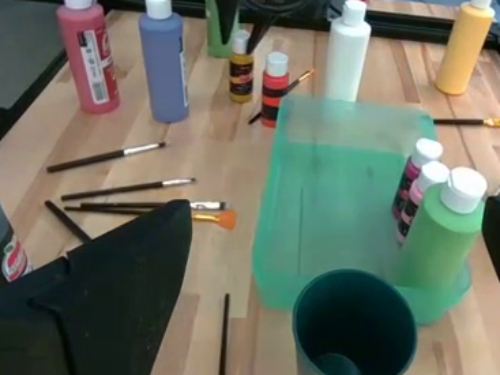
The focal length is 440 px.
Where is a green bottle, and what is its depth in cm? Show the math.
Location: (447, 224)
Edge pixels: (415, 219), (473, 241)
Size in pixels = sqrt((473 - 415)^2 + (241 - 219)^2) = 62 px
Physical size: about 4.5 cm
Depth = focal length * physical size / size in pixels = 440 * 4.5 / 62 = 31.9 cm
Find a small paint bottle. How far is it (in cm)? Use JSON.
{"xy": [274, 89], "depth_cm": 55.5}
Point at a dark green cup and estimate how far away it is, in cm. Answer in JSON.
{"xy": [353, 323], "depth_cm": 34.4}
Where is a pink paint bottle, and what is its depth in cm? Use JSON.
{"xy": [428, 147], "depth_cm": 43.1}
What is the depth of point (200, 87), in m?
0.65
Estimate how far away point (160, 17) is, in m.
0.49
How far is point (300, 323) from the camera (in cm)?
30.3
